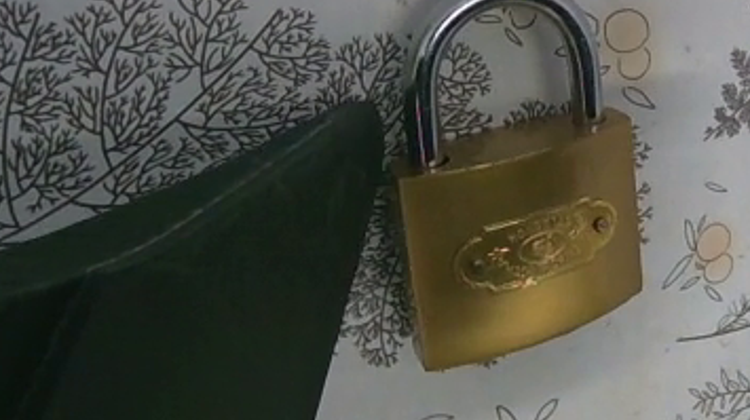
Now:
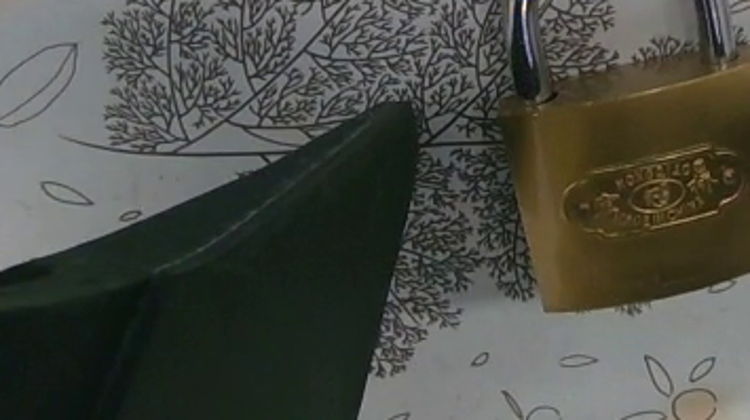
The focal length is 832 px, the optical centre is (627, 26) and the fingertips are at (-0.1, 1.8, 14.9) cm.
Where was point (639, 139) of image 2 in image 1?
[530, 196]
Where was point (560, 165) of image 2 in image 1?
[457, 224]
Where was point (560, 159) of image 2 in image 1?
[457, 218]
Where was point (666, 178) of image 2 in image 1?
[551, 230]
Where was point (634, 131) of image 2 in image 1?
[526, 189]
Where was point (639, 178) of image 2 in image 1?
[528, 232]
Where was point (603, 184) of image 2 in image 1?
[495, 240]
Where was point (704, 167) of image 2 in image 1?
[582, 218]
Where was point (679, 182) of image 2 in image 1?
[562, 233]
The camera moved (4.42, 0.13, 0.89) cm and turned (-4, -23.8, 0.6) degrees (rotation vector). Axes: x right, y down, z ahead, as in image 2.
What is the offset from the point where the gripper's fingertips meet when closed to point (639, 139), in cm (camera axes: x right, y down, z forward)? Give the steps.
Same point in image 1: (530, 196)
Lens distortion: small
Corrected for the turn = (530, 196) rotated by (4, 23.8, -0.6) degrees = (885, 140)
Parallax in x = 885 - 639 = 246 px
Pixels from centre = 885 - 627 = 258 px
Depth = (focal length * move right - pixels from centre * move ahead) / parallax = (832 * 4.42 - 258 * 0.89) / 246 = (3677.44 - 229.62) / 246 = 3447.82 / 246 = 14.0 cm
Right of the camera = (x - centre x) * depth / focal length = (639 - 627) * 14.0 / 832 = 0.2 cm
Down from the camera = (y - centre y) * depth / focal length = (139 - 26) * 14.0 / 832 = 1.9 cm
From the fingertips = (right, down, depth) - fingertips = (0.2, 1.9, 14.0) - (-0.1, 1.8, 14.9) = (0.3, 0.1, -0.9) cm
Between the fingers? yes
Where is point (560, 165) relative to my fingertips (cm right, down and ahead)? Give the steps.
Same point in image 1: (457, 224)
Lens distortion: small
Corrected for the turn = (457, 224) rotated by (4, 23.8, -0.6) degrees = (810, 163)
Parallax in x = 810 - 560 = 250 px
Pixels from centre = 810 - 627 = 183 px
Depth = (focal length * move right - pixels from centre * move ahead) / parallax = (832 * 4.42 - 183 * 0.89) / 250 = (3677.44 - 162.87) / 250 = 3514.57 / 250 = 14.1 cm
Right of the camera = (x - centre x) * depth / focal length = (560 - 627) * 14.1 / 832 = -1.1 cm
Down from the camera = (y - centre y) * depth / focal length = (165 - 26) * 14.1 / 832 = 2.4 cm
From the fingertips = (right, down, depth) - fingertips = (-1.1, 2.4, 14.1) - (-0.1, 1.8, 14.9) = (-1.0, 0.6, -0.8) cm
Between the fingers? yes
